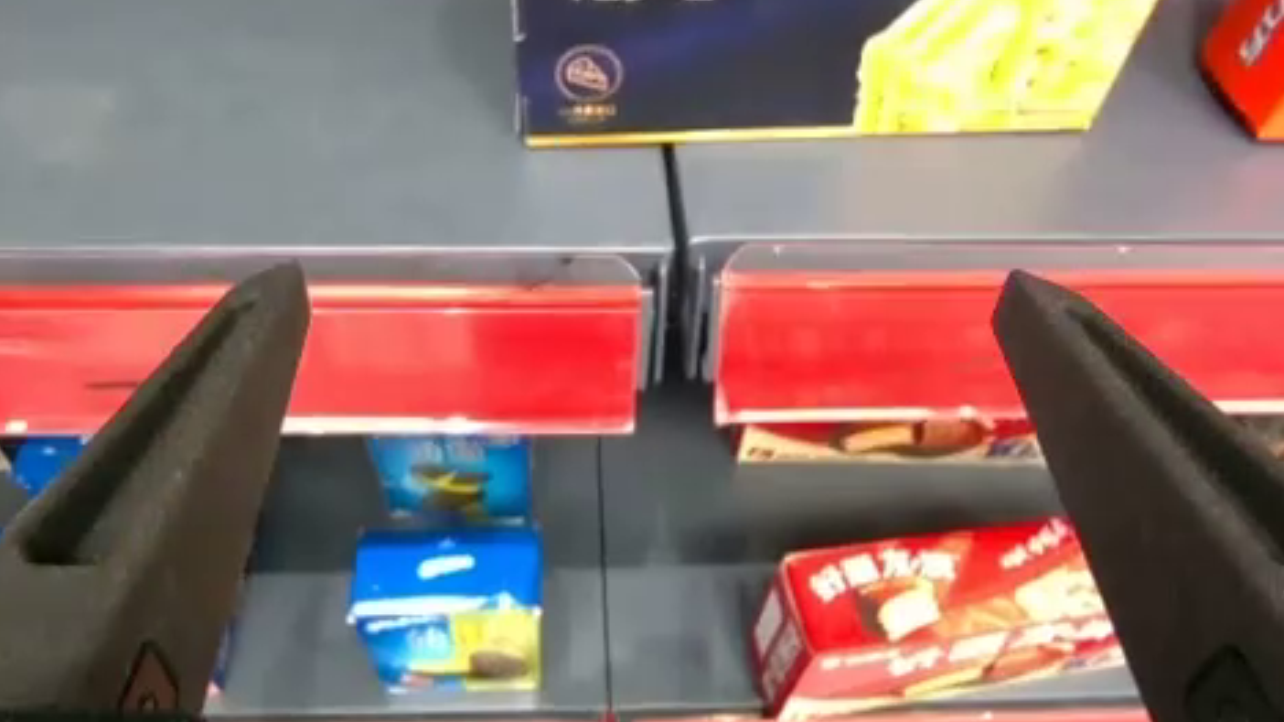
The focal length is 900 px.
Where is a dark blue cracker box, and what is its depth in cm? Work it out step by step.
Position in the image: (448, 583)
Opposite edges: (349, 609), (539, 609)
Size in the image = 539 - 349 = 190 px
Real size: about 9.4 cm
Depth = focal length * real size / size in the image = 900 * 9.4 / 190 = 44.5 cm
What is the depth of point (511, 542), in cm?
46.7
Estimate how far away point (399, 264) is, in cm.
21.6
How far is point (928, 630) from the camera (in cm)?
46.4
